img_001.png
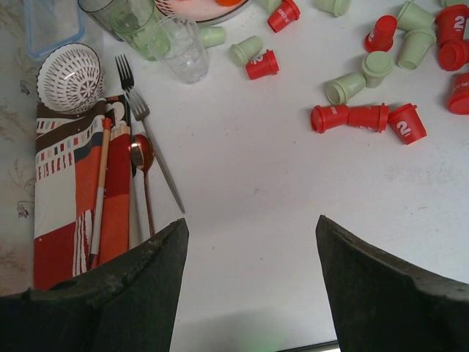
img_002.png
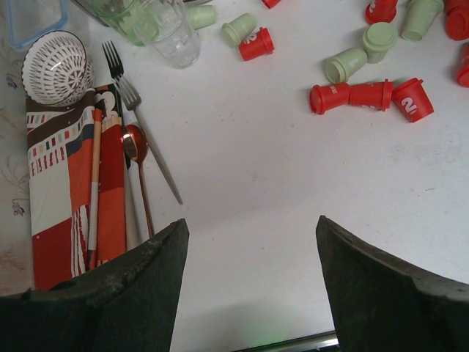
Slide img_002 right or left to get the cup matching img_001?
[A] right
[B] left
A
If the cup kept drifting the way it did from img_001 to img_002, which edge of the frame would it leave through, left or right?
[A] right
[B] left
B
